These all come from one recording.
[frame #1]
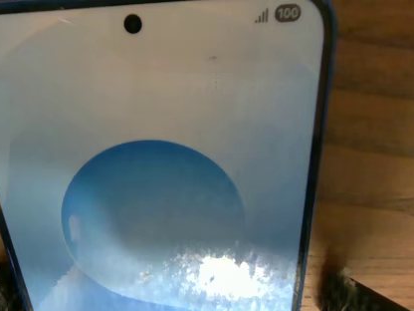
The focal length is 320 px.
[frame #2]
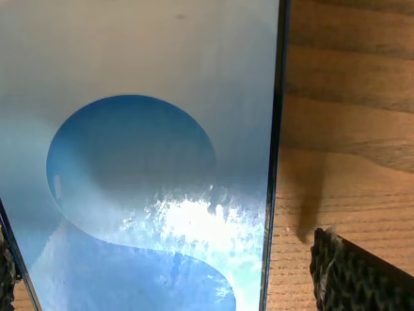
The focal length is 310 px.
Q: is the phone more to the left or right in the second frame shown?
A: left
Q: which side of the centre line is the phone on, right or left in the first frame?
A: left
